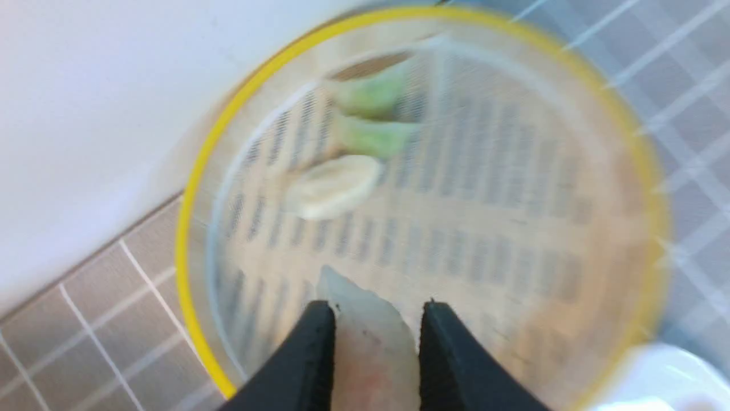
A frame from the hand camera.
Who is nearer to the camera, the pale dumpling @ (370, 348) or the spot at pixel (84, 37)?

pale dumpling @ (370, 348)

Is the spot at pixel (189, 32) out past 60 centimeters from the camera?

nope

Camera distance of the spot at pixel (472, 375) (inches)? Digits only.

3.3

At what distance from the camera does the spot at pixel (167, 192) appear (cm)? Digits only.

36.1

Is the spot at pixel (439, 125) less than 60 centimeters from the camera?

yep

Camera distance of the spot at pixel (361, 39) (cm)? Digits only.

32.5

